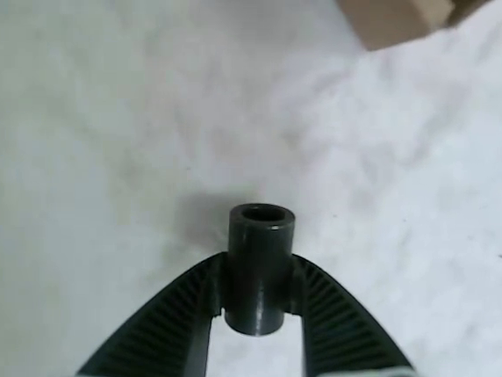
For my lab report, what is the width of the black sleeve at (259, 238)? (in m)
0.017 metres
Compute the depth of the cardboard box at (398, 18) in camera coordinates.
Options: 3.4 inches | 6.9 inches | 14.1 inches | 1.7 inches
3.4 inches
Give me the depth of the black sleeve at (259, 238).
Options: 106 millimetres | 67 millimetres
106 millimetres
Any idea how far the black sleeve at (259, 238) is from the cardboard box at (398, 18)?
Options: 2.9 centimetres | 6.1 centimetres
6.1 centimetres
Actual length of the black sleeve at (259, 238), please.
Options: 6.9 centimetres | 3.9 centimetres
3.9 centimetres
